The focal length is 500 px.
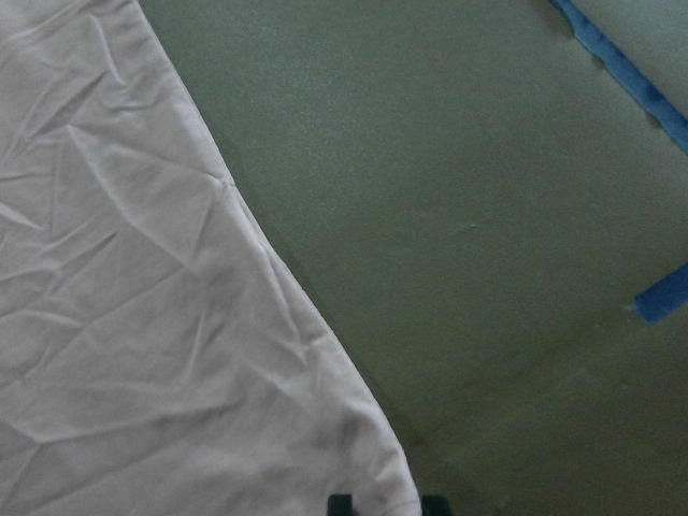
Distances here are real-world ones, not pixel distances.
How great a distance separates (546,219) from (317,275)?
0.281ft

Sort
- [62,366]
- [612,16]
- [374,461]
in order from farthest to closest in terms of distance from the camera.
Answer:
1. [612,16]
2. [62,366]
3. [374,461]

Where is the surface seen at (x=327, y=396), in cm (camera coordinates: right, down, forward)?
(-0.6, 4.6, 16.4)

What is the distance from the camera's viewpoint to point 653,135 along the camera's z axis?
18.8cm

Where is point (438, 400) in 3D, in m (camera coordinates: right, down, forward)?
(0.031, 0.048, 0.164)

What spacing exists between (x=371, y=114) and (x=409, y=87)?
20mm

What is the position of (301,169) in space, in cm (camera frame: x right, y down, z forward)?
(-1.7, -3.4, 19.5)

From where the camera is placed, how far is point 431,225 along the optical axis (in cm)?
18.4

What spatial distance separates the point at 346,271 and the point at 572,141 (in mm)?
100

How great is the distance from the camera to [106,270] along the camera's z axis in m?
0.185

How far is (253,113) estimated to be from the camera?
20.4 cm

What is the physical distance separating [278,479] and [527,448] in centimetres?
8.0

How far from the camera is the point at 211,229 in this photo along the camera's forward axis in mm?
186

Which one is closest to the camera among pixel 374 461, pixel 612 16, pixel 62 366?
pixel 374 461

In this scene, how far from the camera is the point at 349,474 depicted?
0.157 m

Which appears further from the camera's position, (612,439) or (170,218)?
(170,218)

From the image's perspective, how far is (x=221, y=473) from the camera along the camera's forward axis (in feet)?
0.525

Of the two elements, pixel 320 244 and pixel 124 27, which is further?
pixel 124 27

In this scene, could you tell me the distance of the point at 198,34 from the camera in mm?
218

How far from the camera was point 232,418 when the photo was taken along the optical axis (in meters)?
0.165

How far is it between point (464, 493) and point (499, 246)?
0.083m

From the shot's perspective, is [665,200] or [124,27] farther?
[124,27]

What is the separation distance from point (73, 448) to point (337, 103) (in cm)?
15.8
